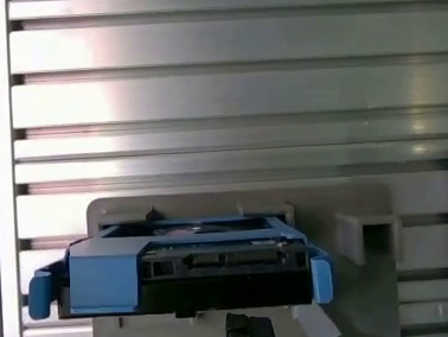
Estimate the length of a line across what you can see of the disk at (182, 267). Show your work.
Physical size ≈ 11.2 cm
Endpoints: (33, 274), (329, 261)
Apparent size = √((329 - 33)² + (274 - 261)²) = 296 px
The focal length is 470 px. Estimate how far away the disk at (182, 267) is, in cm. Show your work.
Depth = focal length × physical size / apparent size = 470 × 11.2 / 296 = 17.8 cm
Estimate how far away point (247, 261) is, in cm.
18.6
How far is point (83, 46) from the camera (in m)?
0.34
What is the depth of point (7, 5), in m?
0.34
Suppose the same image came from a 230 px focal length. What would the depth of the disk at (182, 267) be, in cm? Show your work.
Depth = focal length × physical size / apparent size = 230 × 11.2 / 296 = 8.7 cm
